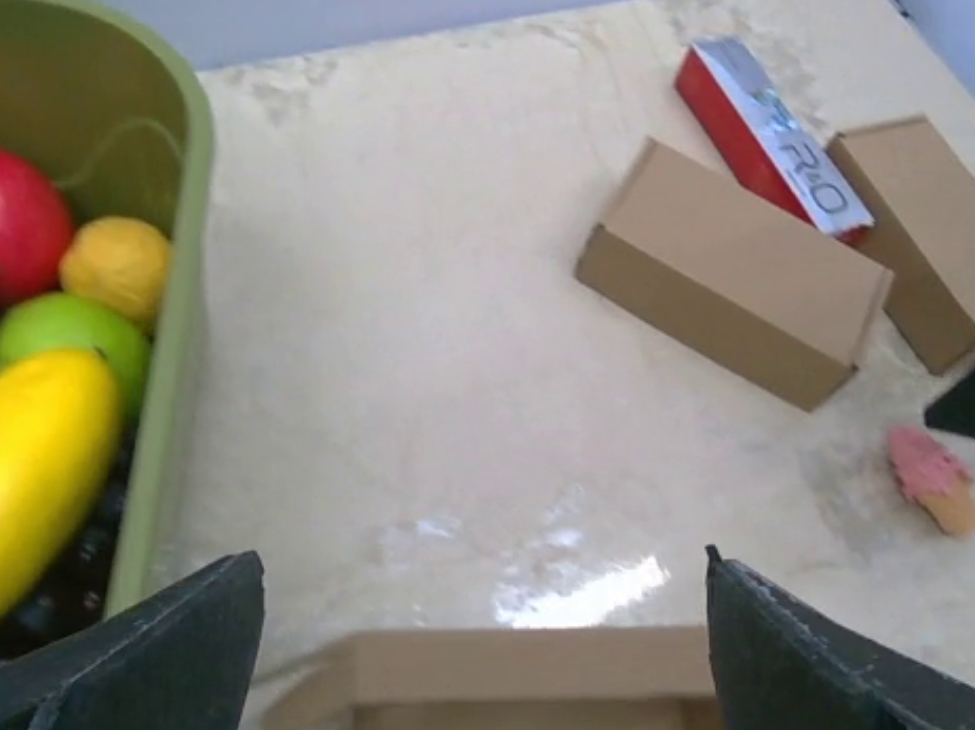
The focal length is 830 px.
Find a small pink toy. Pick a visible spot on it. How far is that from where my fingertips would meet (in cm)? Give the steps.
Where the fingertips would meet: at (480, 571), depth ≈ 14.8 cm
Small pink toy: at (931, 475), depth ≈ 49.4 cm
Forward = object depth - fingertip depth = 49.4 - 14.8 = 34.6 cm
Right of the fingertips ≈ 25.3 cm
Down from the fingertips ≈ 0.0 cm
Distance = sqrt(forward^2 + right^2 + down^2) = sqrt(34.6^2 + 25.3^2 + 0.0^2) = 42.9 cm
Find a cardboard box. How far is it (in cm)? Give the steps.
Position in the image: (693, 254)
Edges: (611, 205), (863, 351)
Size in pixels = sqrt((863 - 611)^2 + (351 - 205)^2) = 291 px
Actual size ≈ 17.7 cm
Depth = focal length * actual size / size in pixels = 830 * 17.7 / 291 = 50.5 cm
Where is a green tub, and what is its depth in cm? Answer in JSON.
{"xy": [41, 74], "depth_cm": 35.8}
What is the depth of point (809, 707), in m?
0.094
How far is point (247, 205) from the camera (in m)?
0.508
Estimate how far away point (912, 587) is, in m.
0.494
